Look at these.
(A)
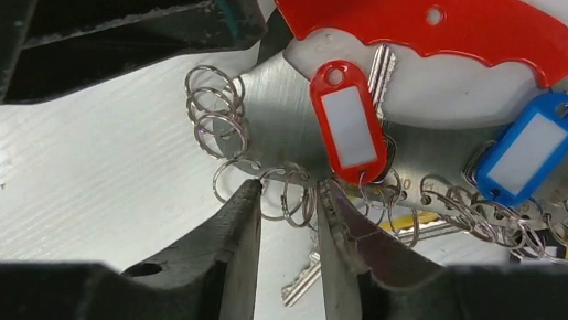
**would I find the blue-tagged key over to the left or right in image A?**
right

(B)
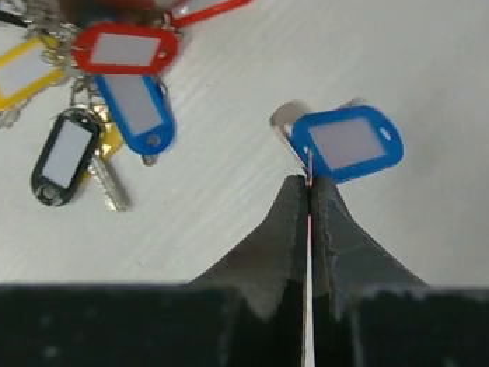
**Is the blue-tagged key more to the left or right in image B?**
left

